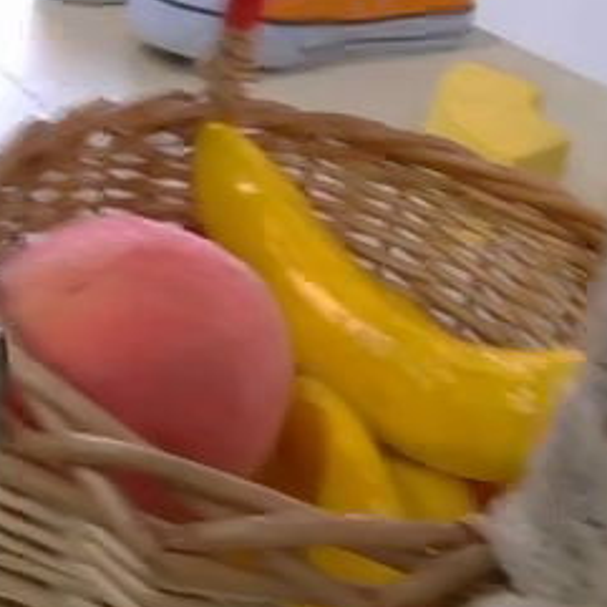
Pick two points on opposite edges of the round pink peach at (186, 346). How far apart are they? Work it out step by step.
True size ≈ 6.1 cm
Edge pixels: (40, 234), (283, 422)
Apparent size = √((283 - 40)² + (422 - 234)²) = 307 px
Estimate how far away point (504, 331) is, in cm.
29.9
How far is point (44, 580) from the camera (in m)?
0.16
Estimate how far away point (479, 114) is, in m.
0.51
